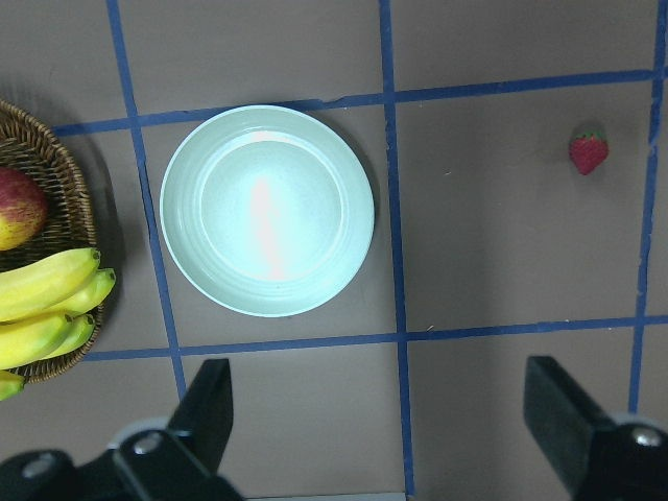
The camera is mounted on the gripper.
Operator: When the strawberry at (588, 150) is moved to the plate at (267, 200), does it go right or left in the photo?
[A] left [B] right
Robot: A
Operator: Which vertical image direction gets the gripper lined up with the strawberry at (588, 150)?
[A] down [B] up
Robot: B
